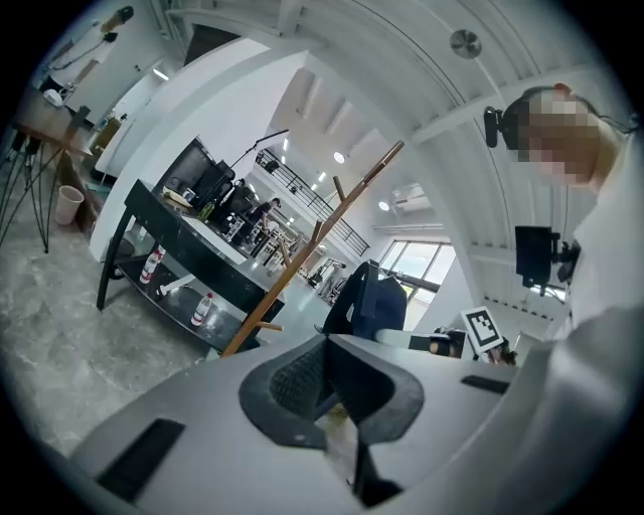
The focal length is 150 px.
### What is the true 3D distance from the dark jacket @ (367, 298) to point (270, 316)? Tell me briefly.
It's about 24.9 inches.

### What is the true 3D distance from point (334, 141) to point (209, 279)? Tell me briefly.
It's about 252.4 inches.

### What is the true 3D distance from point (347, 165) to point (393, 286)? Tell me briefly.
It's about 253.7 inches.

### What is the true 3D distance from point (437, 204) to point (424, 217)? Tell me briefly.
It's about 149.7 inches.

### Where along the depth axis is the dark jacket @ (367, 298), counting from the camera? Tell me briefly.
I'd say 8.1 inches.

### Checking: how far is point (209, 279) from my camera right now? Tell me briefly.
Estimated at 23.7 inches.

